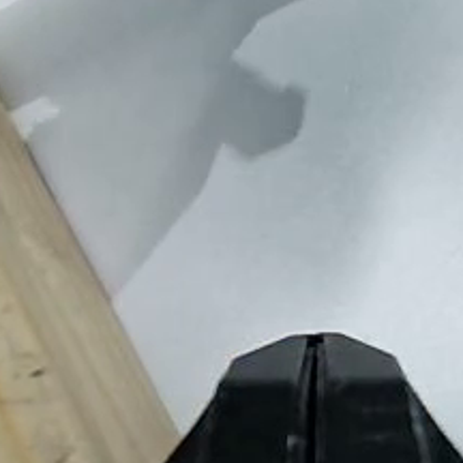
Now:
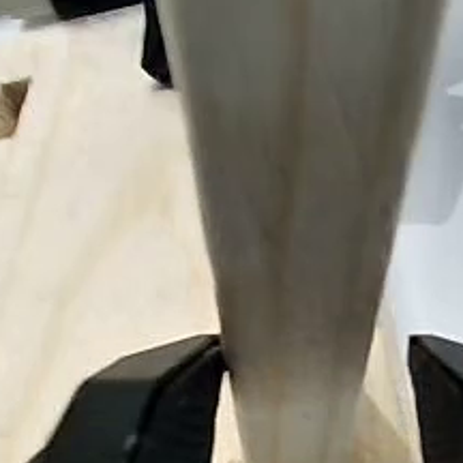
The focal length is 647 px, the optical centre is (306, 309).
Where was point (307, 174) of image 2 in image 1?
moved
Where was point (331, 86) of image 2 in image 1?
moved
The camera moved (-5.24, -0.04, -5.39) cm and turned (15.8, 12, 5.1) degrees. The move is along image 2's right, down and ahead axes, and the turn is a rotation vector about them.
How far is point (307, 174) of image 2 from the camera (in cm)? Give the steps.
In image 1: it moved, so can't triangulate
Estimated depth ≈ 6.4 cm
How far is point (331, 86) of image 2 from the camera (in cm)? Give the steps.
In image 1: it moved, so can't triangulate
Estimated depth ≈ 5.7 cm
